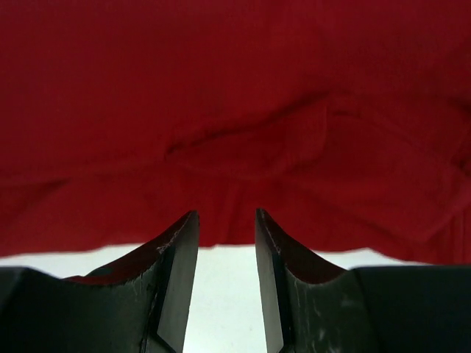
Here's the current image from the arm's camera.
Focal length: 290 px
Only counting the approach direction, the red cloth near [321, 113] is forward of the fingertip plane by 3.3 in.
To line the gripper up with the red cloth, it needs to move 2.6 in to the right.
